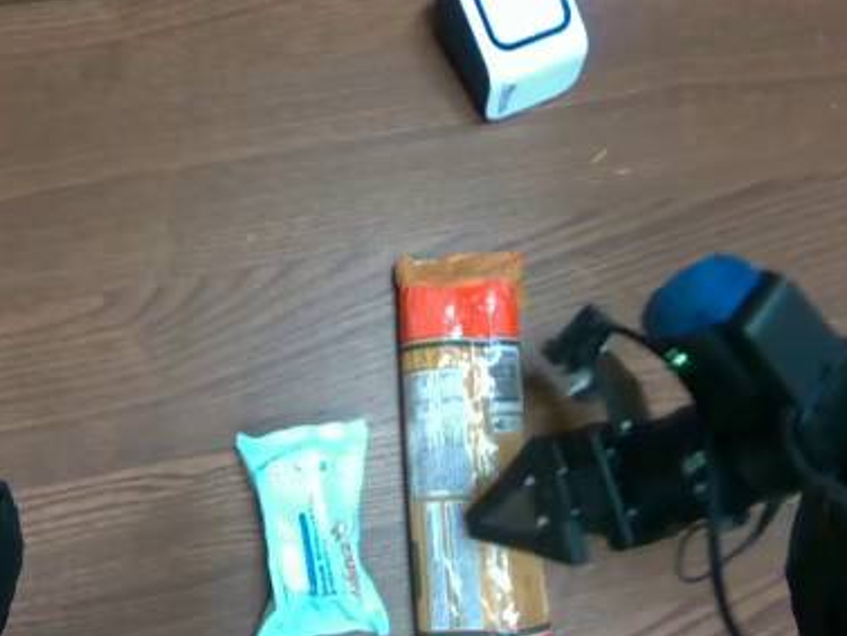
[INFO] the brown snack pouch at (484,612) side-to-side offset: Right 54 mm.
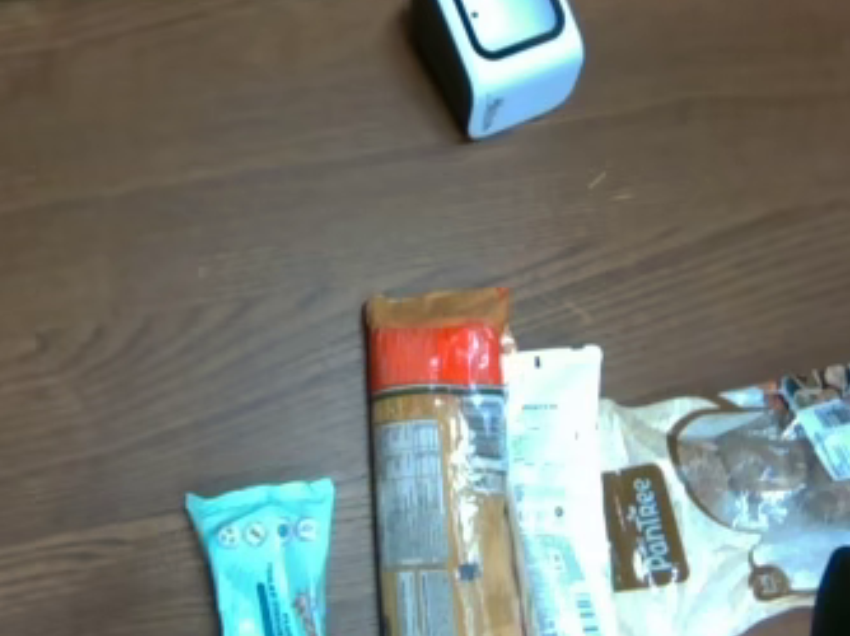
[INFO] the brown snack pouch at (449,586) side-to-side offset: Right 46 mm.
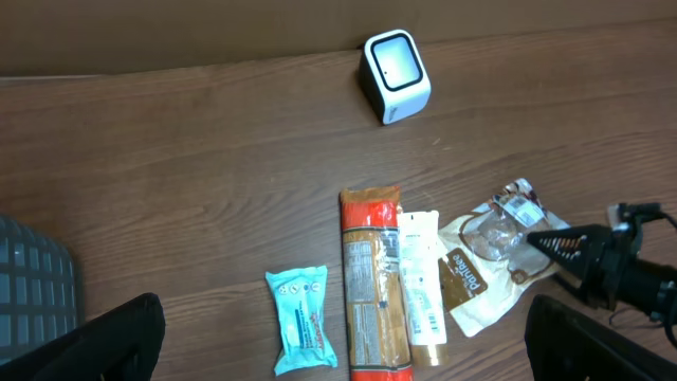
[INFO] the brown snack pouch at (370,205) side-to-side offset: Right 45 mm.
